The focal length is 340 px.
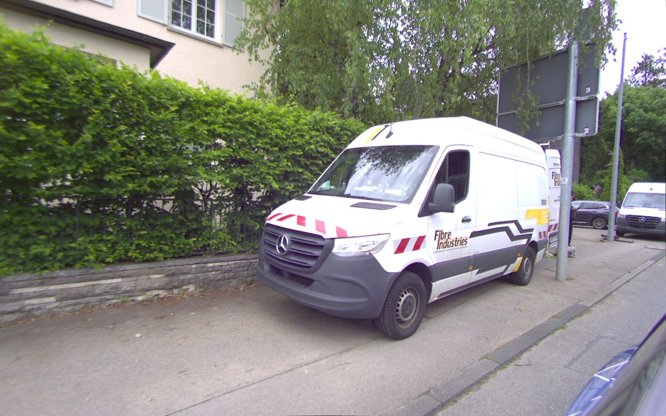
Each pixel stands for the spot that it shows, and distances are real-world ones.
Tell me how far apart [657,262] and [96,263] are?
492 inches

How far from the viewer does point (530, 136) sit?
606 centimetres

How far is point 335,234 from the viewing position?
3.24m

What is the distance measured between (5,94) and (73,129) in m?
0.59

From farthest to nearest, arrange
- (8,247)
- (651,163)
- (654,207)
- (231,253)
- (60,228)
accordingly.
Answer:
1. (651,163)
2. (654,207)
3. (231,253)
4. (60,228)
5. (8,247)

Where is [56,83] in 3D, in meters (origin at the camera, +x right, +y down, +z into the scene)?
(-2.79, -1.20, 3.53)

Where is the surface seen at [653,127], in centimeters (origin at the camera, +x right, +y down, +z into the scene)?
(3774, -852, 3995)

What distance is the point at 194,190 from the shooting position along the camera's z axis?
5262mm

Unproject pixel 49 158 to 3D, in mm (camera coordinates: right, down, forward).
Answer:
(-2821, -443, 3478)

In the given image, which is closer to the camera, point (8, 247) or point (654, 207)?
point (8, 247)

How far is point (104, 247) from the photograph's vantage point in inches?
160

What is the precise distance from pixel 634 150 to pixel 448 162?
1896 inches

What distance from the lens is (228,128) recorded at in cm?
458

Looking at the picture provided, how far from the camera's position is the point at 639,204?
618 inches

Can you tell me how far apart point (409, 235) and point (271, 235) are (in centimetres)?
154

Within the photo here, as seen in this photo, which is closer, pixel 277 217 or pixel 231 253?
pixel 277 217

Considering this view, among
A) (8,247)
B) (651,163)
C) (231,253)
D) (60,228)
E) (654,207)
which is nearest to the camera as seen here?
(8,247)

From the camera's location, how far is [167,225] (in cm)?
463

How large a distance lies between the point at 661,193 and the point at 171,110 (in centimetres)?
2147

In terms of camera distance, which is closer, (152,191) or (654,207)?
(152,191)

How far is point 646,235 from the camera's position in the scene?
1624 centimetres

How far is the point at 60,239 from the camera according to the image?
3963 millimetres

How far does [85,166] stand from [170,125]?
993 mm
